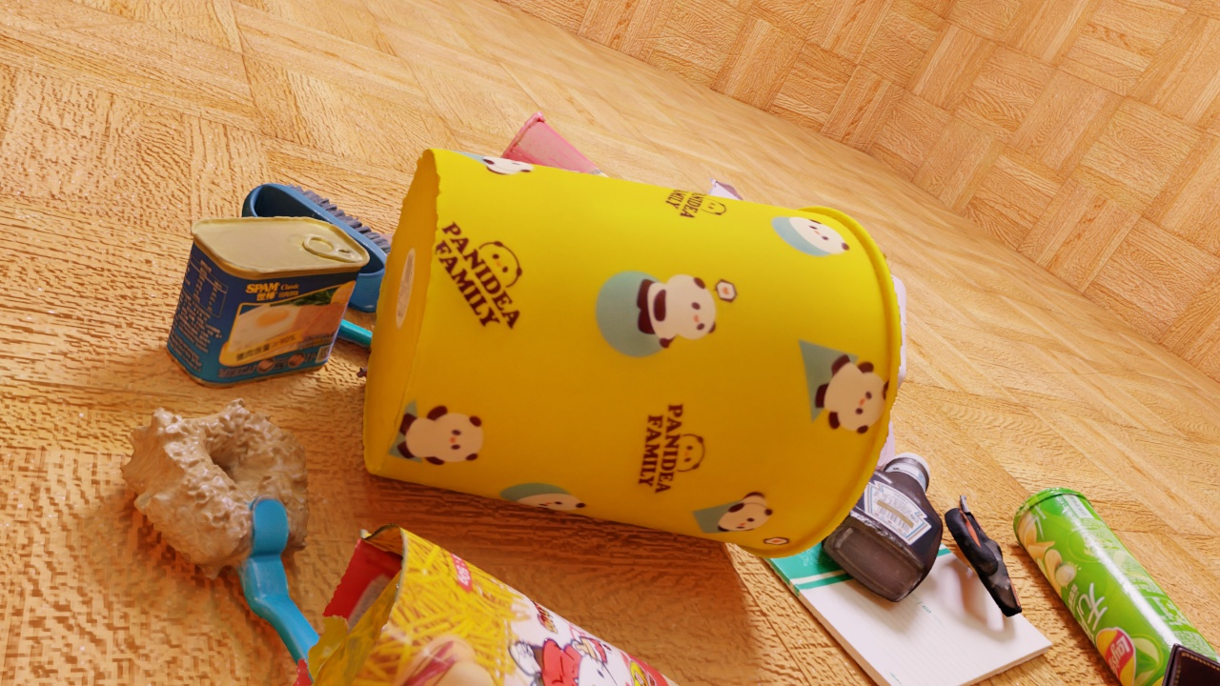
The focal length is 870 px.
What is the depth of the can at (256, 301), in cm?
52.8
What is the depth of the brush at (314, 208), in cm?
64.2
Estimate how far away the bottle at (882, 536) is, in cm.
67.8
